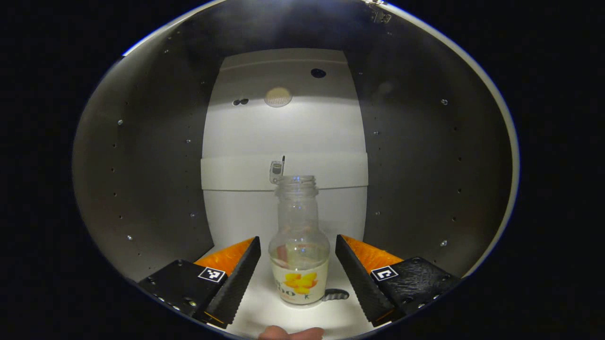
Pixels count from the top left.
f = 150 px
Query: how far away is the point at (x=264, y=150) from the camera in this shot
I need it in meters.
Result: 0.281 m
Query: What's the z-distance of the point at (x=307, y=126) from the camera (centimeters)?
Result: 28.5 cm
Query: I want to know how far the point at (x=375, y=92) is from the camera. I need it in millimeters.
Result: 203 mm
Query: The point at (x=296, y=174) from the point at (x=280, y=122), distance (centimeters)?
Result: 12.0 cm
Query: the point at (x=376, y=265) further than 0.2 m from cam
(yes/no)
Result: no
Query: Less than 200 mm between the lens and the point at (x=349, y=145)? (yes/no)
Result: no
